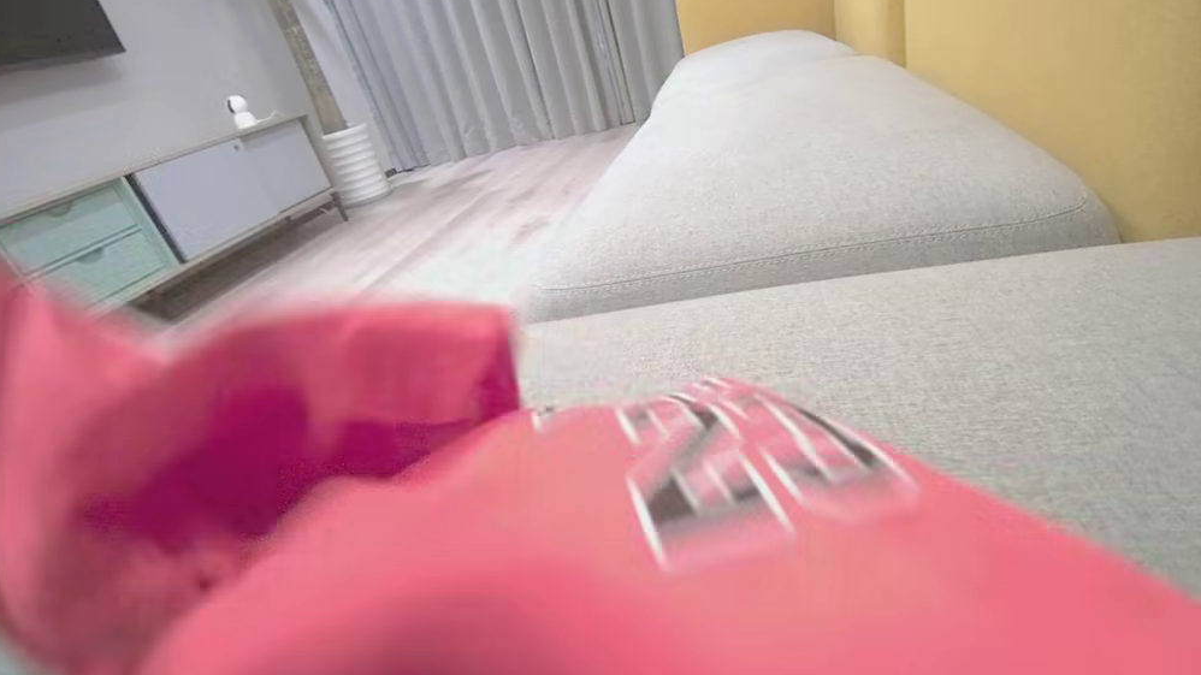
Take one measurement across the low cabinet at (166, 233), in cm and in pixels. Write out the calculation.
Real size ≈ 36.4 cm
Edges: (141, 167), (182, 275)
Apparent size = √((182 - 141)² + (275 - 167)²) = 116 px
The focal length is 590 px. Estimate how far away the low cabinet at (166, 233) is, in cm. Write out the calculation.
Depth = focal length × real size / apparent size = 590 × 36.4 / 116 = 185.1 cm
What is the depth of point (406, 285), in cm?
179.9
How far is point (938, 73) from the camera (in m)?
1.056
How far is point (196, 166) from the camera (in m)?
2.089
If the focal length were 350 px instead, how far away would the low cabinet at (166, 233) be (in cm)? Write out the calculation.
Depth = focal length × real size / apparent size = 350 × 36.4 / 116 = 109.8 cm
